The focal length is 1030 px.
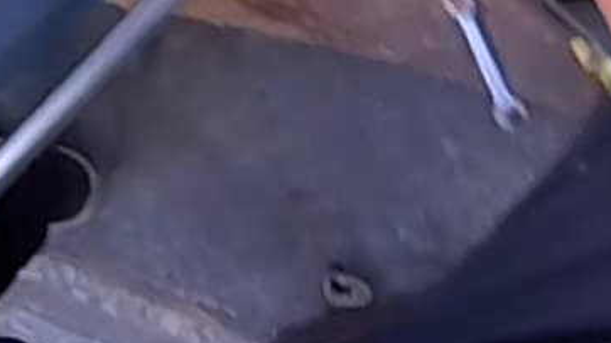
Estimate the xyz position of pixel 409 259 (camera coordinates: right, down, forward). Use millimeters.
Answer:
(104, 88, 1023)

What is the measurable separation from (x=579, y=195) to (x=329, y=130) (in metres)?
0.485

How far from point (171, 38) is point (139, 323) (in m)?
0.294

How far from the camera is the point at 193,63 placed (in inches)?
40.32

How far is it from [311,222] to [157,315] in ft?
0.622

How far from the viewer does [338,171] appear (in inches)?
40.28

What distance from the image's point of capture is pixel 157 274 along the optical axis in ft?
3.482

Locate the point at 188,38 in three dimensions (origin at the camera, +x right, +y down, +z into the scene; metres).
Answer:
(-0.115, -0.131, 1.024)

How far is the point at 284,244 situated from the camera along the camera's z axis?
103.7 cm

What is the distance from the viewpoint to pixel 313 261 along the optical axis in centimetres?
103.6

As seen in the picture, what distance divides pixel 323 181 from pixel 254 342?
185 mm

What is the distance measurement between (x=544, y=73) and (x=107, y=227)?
1.511 feet

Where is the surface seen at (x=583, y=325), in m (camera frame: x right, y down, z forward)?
(0.151, 0.083, 0.552)

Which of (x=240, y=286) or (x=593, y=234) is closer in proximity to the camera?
(x=593, y=234)

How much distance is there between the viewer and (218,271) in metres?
1.055

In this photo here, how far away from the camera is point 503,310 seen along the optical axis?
0.572 meters

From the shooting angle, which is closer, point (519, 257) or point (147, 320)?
point (519, 257)

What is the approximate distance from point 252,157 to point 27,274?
26.0 centimetres

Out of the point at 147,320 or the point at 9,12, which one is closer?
the point at 9,12

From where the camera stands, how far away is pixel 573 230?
1.822ft

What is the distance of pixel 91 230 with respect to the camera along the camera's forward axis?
1.054 metres
